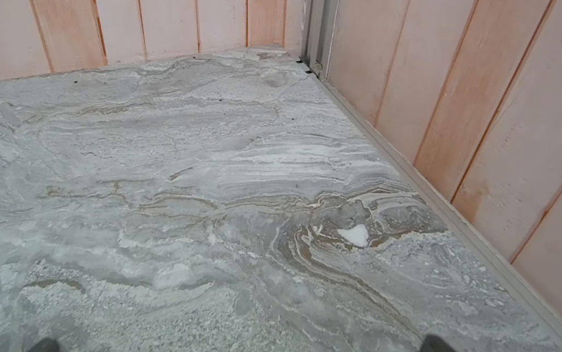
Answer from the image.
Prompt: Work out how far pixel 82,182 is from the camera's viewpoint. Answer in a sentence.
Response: It's roughly 28.6cm from the lens.

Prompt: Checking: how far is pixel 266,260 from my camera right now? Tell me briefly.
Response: 25.1cm from the camera.

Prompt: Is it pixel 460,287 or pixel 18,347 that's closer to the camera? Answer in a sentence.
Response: That's pixel 18,347.

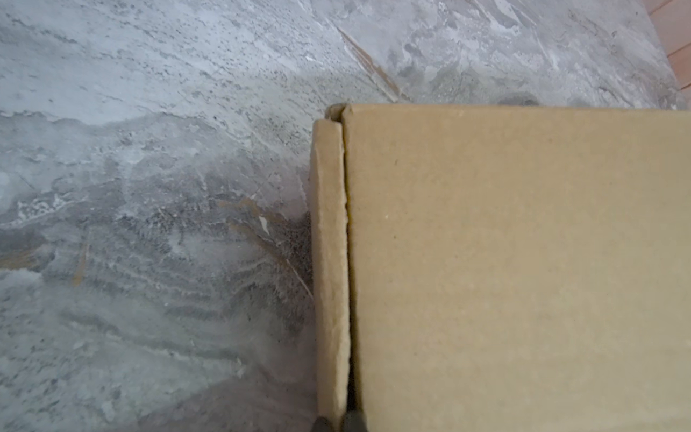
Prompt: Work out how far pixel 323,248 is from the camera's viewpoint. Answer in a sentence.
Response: It's roughly 10.6cm from the lens.

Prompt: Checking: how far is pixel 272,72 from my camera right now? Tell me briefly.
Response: 17.3cm from the camera.

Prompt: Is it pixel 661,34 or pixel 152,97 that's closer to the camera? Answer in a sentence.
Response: That's pixel 152,97.

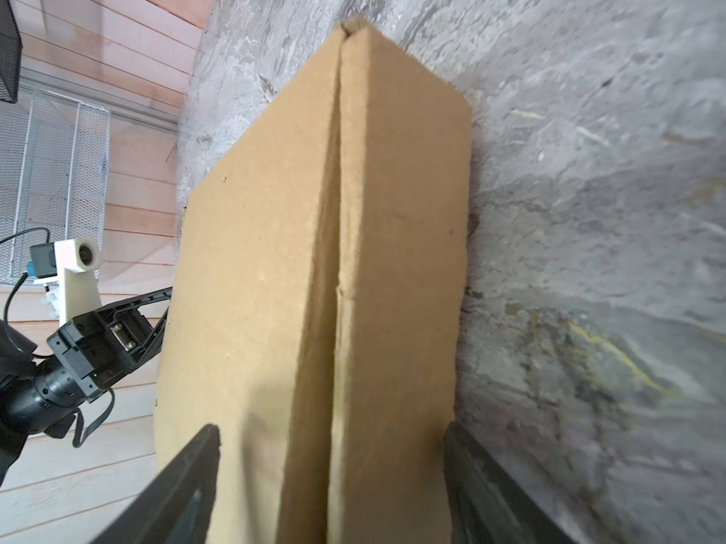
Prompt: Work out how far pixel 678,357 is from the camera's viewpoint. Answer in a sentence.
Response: It's roughly 8.0cm from the lens.

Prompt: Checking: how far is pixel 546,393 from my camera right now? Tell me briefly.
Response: 10.0cm from the camera.

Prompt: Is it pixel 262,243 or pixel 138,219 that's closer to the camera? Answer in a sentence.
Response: That's pixel 262,243.

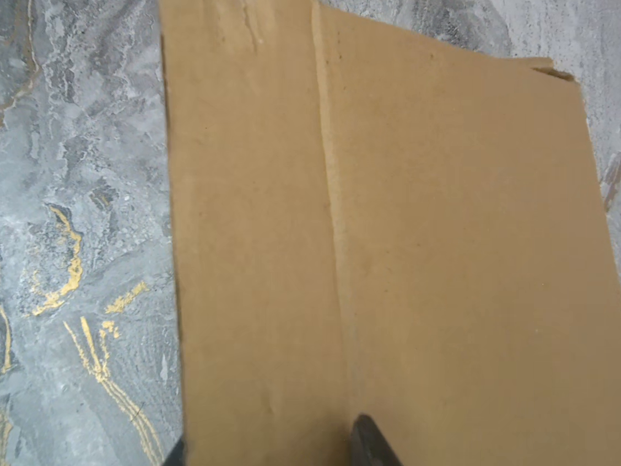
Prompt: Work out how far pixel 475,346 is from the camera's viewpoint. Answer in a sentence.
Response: It's roughly 12.8cm from the lens.

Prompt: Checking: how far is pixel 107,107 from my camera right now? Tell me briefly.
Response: 19.2cm from the camera.

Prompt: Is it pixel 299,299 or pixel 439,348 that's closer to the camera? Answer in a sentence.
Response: That's pixel 299,299.

